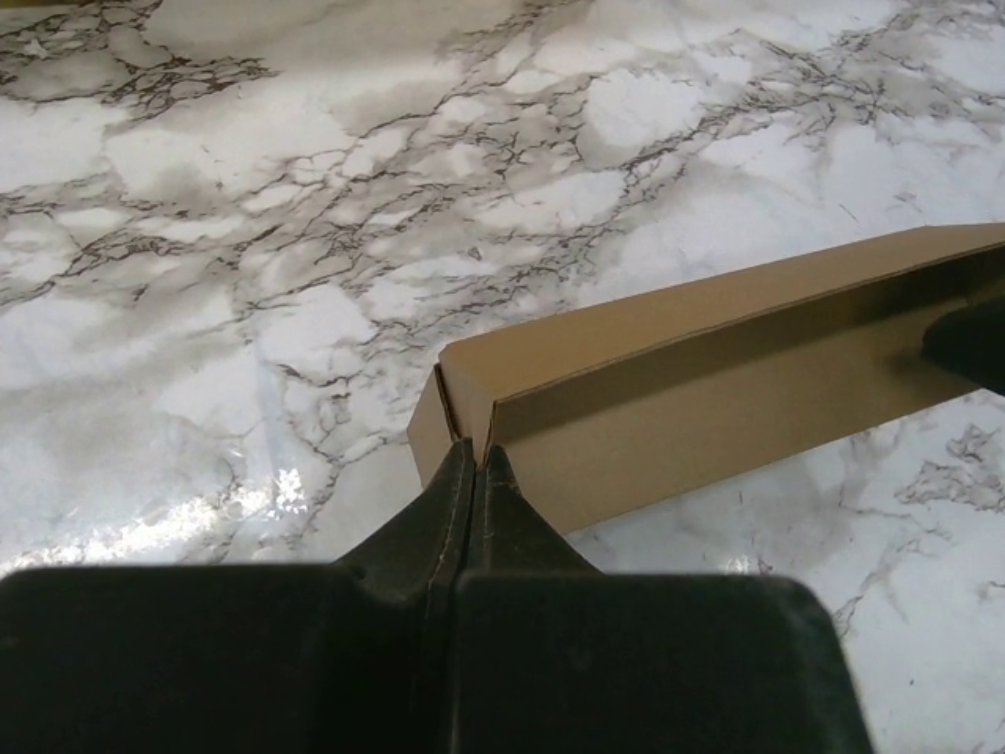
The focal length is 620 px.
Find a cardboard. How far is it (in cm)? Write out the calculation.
Location: (625, 404)
Opposite edges: (694, 282), (742, 469)
Span in the image = √((742 - 694)² + (469 - 282)²) = 193 px
True span ≈ 5.7 cm
Depth = focal length · true span / span in the image = 620 · 5.7 / 193 = 18.3 cm
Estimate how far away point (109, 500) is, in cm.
21.3
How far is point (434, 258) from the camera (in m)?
0.262
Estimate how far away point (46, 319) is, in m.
0.223
